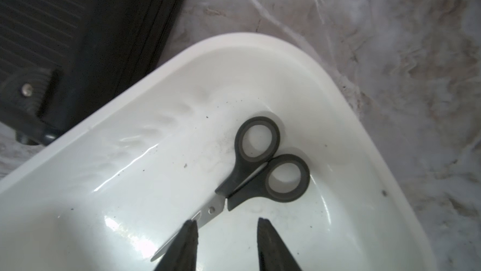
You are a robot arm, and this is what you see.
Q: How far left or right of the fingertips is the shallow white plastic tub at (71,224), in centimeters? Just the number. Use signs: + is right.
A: -13.6
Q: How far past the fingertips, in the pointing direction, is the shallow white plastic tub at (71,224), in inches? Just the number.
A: 1.6
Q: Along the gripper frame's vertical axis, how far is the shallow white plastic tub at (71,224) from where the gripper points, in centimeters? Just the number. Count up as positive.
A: -5.5
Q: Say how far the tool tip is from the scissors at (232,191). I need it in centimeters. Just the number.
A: 4.7
